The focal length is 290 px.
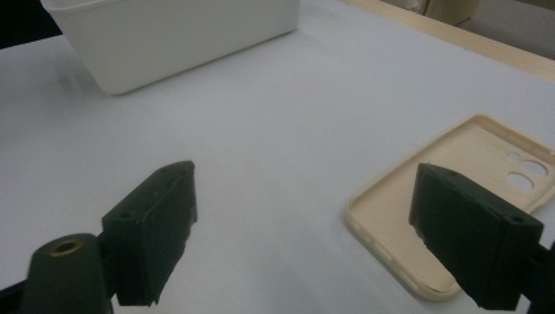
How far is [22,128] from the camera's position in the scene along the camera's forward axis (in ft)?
0.912

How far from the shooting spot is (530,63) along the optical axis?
1.168ft

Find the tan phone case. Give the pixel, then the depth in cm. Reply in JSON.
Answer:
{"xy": [394, 208], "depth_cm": 20.3}

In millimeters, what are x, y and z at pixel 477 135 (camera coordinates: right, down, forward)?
(175, -19, 247)

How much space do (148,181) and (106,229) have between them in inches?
0.80

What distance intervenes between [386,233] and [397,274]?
2.7cm

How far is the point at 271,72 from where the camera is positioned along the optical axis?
327mm

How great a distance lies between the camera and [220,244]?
0.632ft

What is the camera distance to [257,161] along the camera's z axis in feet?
0.787

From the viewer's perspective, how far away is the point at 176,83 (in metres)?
0.320

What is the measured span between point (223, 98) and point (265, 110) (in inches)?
1.95

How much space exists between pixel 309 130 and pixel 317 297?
0.471 ft

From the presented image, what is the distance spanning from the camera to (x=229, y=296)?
17.0cm

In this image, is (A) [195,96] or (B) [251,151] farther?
(A) [195,96]

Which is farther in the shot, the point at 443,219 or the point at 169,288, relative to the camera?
the point at 169,288

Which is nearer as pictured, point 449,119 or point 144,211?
point 144,211

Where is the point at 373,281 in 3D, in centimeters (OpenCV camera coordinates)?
(5.9, 7.6, 17.2)

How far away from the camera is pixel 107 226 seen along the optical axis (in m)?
0.064
